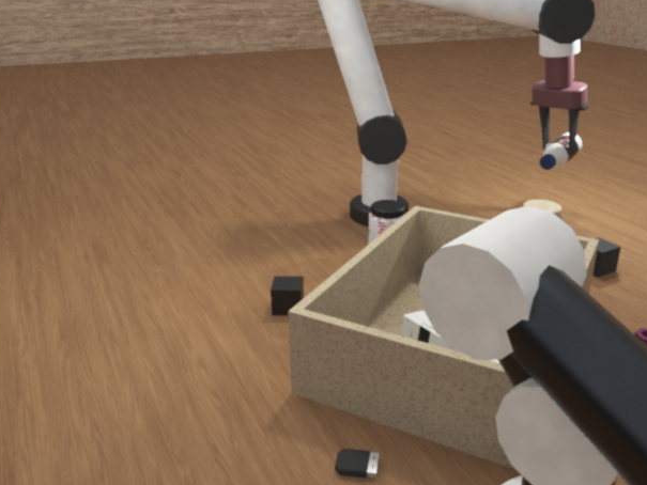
the block at pixel (286, 294) z distance from camera	97.9 centimetres
camera range to the plug at pixel (356, 463)	69.2 centimetres
depth at the spot at (325, 387)	78.8 centimetres
camera range to the bottle at pixel (558, 153)	126.6 centimetres
farther from lens, the spot at (297, 374) or the spot at (21, 306)	the spot at (21, 306)
the spot at (374, 251) vs the spot at (386, 348) farther	the spot at (374, 251)
the spot at (334, 165) observed depth	170.2 centimetres
